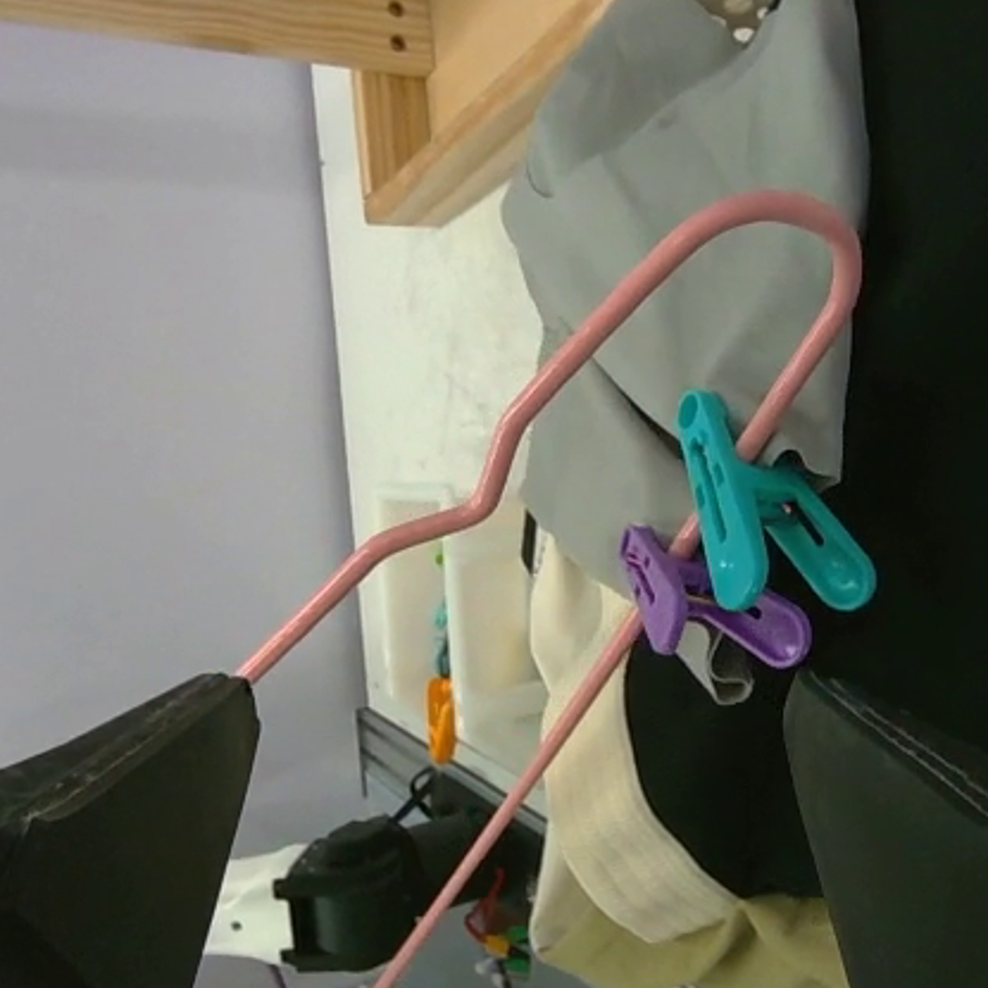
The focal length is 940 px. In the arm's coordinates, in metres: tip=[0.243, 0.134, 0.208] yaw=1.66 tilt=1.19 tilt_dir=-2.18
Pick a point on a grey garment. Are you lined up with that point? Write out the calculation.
Grey garment: pixel (624, 108)
Going straight down, the gripper lands at: (749, 626)
Error right in the picture ~ -0.125 m
Error up in the picture ~ 0.119 m
Picture right, in the arm's axes = (cos(yaw), sin(yaw)) = (cos(1.66), sin(1.66)) = (-0.089, 0.996)
Picture up, in the arm's axes = (-sin(yaw), cos(yaw)) = (-0.996, -0.089)
Move = error right * picture right + error up * picture up = -0.125 * (-0.089, 0.996) + 0.119 * (-0.996, -0.089) = (-0.107, -0.135) m
Target = tip + move = (0.243, 0.134) + (-0.107, -0.135) = (0.136, -0.001) m
Length of the move = sqrt((-0.107)**2 + (-0.135)**2) = 0.172 m
Lined up (within 0.02 m)? 0.172 >= 0.02, so no
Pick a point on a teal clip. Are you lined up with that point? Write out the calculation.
Teal clip: pixel (746, 501)
Going straight down, the gripper lands at: (749, 626)
Error right in the picture ~ 0.004 m
Error up in the picture ~ 0.025 m
Picture right, in the arm's axes = (cos(yaw), sin(yaw)) = (cos(1.66), sin(1.66)) = (-0.089, 0.996)
Picture up, in the arm's axes = (-sin(yaw), cos(yaw)) = (-0.996, -0.089)
Move = error right * picture right + error up * picture up = 0.004 * (-0.089, 0.996) + 0.025 * (-0.996, -0.089) = (-0.025, 0.002) m
Target = tip + move = (0.243, 0.134) + (-0.025, 0.002) = (0.218, 0.136) m
Length of the move = sqrt((-0.025)**2 + 0.002**2) = 0.025 m
Lined up (within 0.02 m)? 0.025 >= 0.02, so no
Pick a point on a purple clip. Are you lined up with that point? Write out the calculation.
Purple clip: pixel (672, 589)
Going straight down, the gripper lands at: (749, 626)
Error right in the picture ~ -0.012 m
Error up in the picture ~ 0.006 m
Picture right, in the arm's axes = (cos(yaw), sin(yaw)) = (cos(1.66), sin(1.66)) = (-0.089, 0.996)
Picture up, in the arm's axes = (-sin(yaw), cos(yaw)) = (-0.996, -0.089)
Move = error right * picture right + error up * picture up = -0.012 * (-0.089, 0.996) + 0.006 * (-0.996, -0.089) = (-0.005, -0.012) m
Target = tip + move = (0.243, 0.134) + (-0.005, -0.012) = (0.238, 0.122) m
Length of the move = sqrt((-0.005)**2 + (-0.012)**2) = 0.013 m
Lined up (within 0.02 m)? 0.013 < 0.02, so yes
